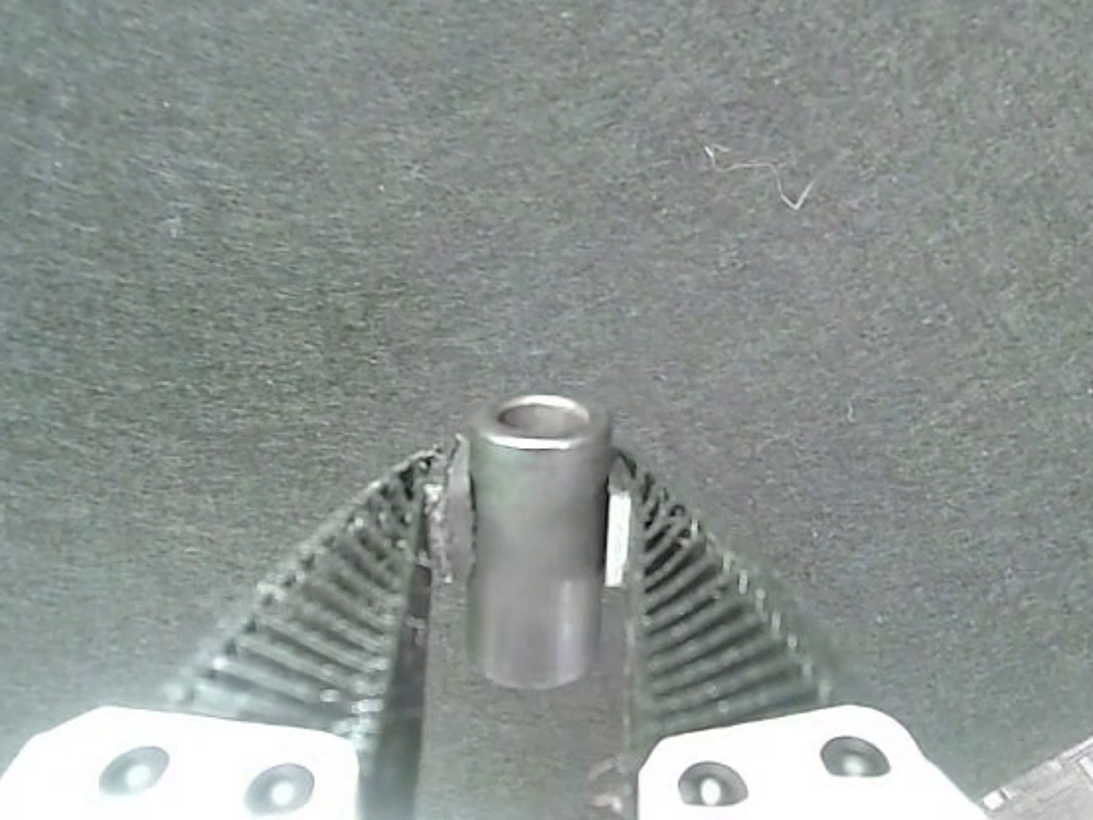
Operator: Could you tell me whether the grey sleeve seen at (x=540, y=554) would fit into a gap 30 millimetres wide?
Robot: Yes.
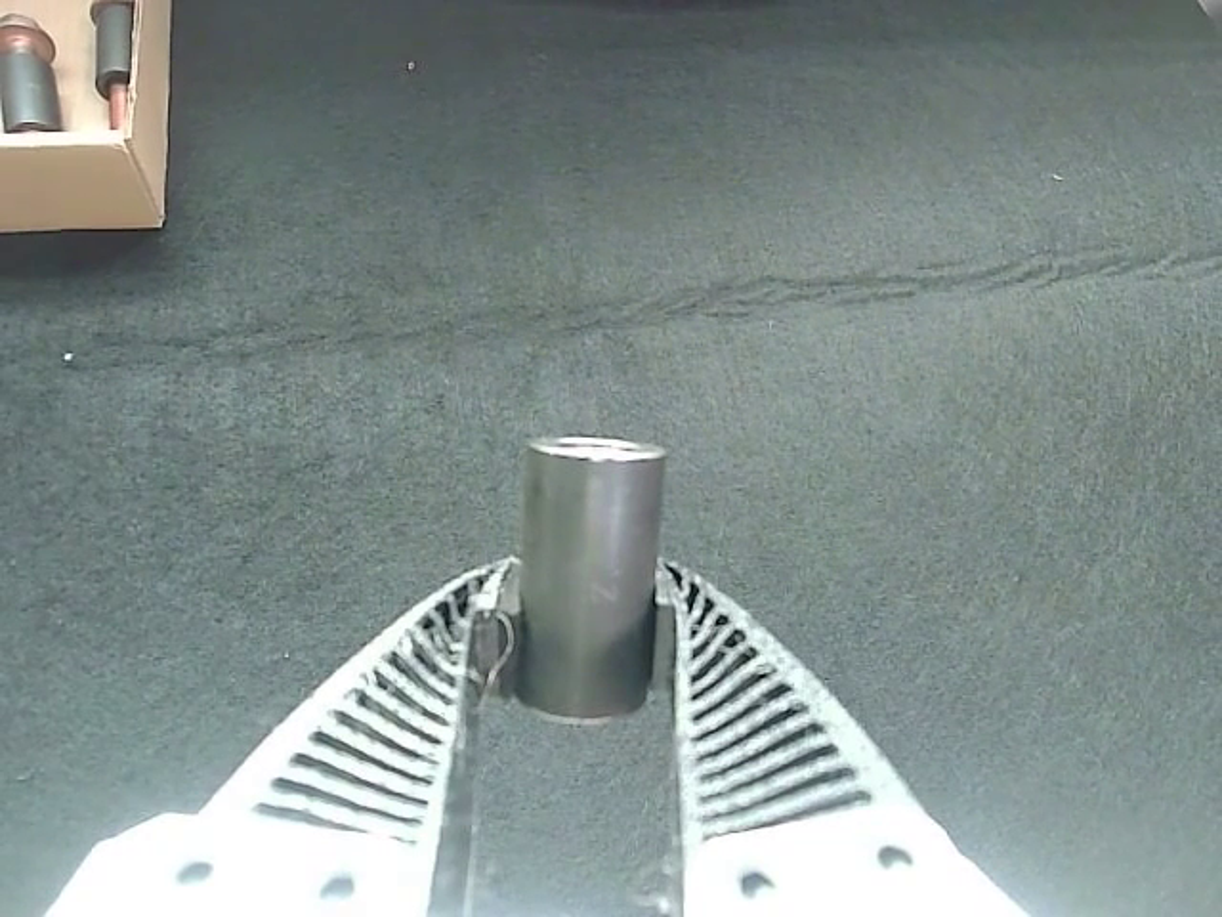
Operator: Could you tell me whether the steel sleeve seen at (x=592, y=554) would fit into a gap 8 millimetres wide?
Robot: No.
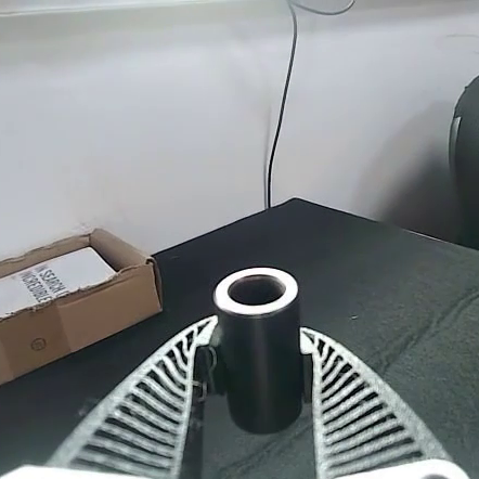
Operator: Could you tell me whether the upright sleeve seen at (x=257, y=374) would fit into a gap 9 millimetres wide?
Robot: No.
